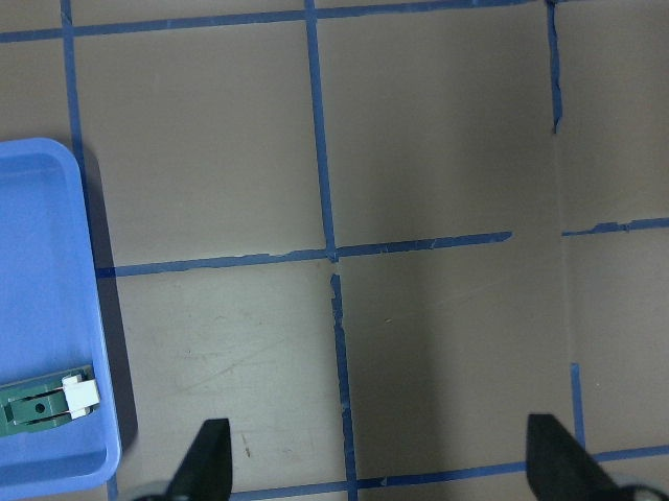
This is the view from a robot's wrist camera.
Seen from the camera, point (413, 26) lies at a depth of 46.2 centimetres.
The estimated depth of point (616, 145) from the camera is 48.4 centimetres.
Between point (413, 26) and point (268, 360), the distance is 35.4 centimetres.
